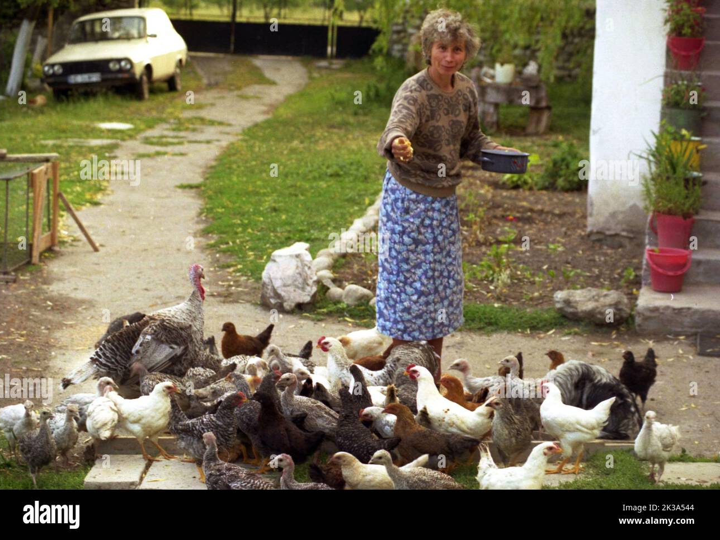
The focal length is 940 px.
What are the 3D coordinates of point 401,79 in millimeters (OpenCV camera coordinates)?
(976, -4496, 22236)

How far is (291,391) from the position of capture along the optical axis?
5.34 m

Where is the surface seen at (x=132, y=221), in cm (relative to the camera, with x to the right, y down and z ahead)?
(-273, -58, 1131)

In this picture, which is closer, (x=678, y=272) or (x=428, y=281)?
(x=428, y=281)

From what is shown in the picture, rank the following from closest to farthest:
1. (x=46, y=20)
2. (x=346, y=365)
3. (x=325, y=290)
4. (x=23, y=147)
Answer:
(x=346, y=365), (x=325, y=290), (x=23, y=147), (x=46, y=20)

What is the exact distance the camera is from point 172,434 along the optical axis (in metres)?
5.36

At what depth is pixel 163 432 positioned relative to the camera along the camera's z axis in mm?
5514

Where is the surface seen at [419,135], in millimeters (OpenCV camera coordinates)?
(353, -792, 5563)

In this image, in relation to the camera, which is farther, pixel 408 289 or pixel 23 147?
pixel 23 147

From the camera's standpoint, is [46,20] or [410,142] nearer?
[410,142]

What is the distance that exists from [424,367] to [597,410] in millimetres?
981

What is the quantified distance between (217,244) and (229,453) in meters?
5.31

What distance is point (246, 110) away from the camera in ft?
68.4

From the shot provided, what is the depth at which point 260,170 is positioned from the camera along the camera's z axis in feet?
46.8

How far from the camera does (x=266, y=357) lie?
671 cm

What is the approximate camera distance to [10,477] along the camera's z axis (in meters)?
5.03

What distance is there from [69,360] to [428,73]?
3.36 m

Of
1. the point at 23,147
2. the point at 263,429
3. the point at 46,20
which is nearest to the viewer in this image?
the point at 263,429

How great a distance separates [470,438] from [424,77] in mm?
2111

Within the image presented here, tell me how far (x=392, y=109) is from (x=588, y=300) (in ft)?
10.1

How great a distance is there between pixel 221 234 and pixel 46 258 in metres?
1.98

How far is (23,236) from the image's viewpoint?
30.3 feet

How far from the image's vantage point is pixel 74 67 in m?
18.6
